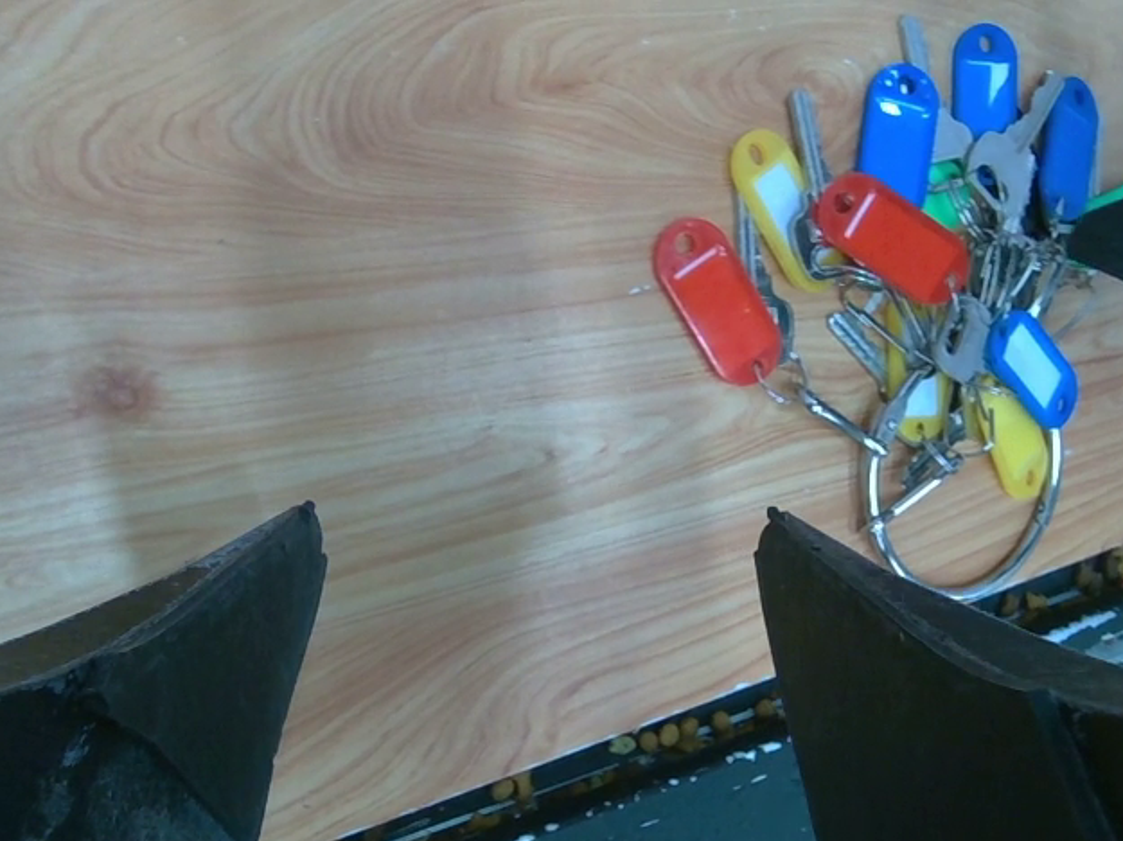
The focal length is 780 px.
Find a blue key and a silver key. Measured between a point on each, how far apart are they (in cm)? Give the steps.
Blue key: pixel (899, 124), depth ~ 22.3 cm
Silver key: pixel (953, 133), depth ~ 23.3 cm
Difference in the image plane ~ 2.1 cm
Depth difference = 23.3 - 22.3 = 1.0 cm
Straight-line distance = sqrt(difference in the image plane**2 + depth difference**2) = sqrt(2.1**2 + 1.0**2) = 2.3 cm
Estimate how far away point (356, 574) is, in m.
0.18
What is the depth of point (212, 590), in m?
0.10
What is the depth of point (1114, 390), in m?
0.27
